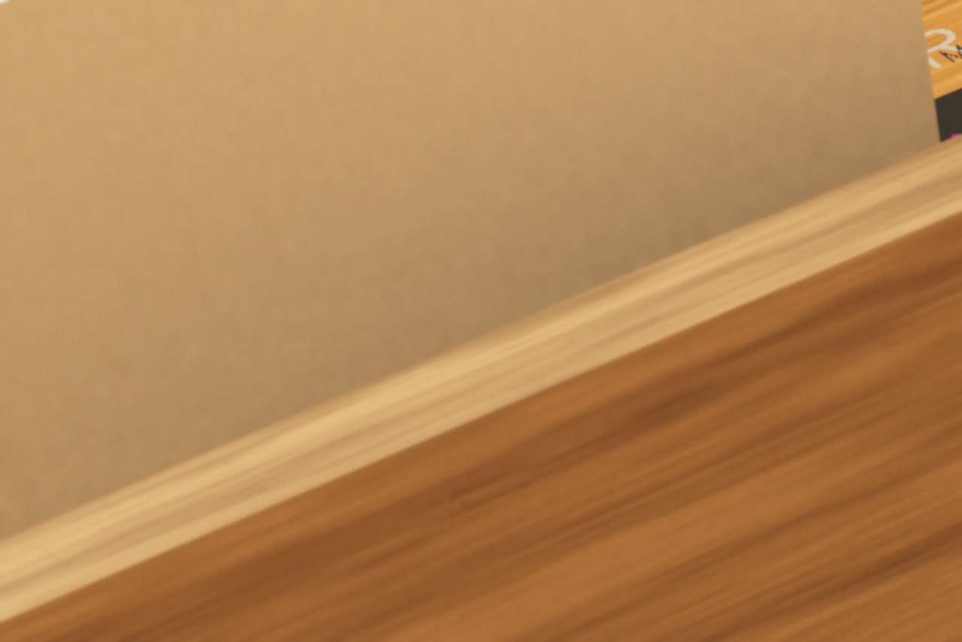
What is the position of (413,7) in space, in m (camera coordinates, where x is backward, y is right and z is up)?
(-0.581, -0.011, 0.053)

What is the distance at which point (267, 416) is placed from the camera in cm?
62.4

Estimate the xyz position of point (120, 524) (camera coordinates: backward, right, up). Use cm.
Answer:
(-51.1, -5.4, -3.0)

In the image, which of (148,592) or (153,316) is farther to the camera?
(153,316)

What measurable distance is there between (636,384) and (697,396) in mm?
12

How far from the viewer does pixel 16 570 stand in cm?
50.6

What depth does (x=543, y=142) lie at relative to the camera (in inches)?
23.46

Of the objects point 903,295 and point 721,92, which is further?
point 721,92

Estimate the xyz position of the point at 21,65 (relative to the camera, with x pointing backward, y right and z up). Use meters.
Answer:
(-0.583, -0.078, 0.044)

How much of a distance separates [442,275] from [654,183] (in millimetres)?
42

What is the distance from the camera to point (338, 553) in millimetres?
517

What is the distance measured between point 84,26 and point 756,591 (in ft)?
0.48

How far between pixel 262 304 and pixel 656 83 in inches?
3.22

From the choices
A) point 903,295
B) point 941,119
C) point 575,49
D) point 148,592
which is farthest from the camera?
point 941,119

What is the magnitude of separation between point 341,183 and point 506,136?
0.03 meters

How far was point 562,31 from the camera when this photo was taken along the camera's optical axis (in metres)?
0.58

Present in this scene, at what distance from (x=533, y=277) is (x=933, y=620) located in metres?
0.10

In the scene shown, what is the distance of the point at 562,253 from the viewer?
60.8 cm

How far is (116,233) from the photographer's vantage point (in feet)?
1.97

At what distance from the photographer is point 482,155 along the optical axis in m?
0.60

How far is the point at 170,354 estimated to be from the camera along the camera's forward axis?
0.61 m

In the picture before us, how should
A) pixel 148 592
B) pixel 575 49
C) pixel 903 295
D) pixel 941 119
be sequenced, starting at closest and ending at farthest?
pixel 148 592
pixel 903 295
pixel 575 49
pixel 941 119

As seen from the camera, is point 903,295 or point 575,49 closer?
point 903,295
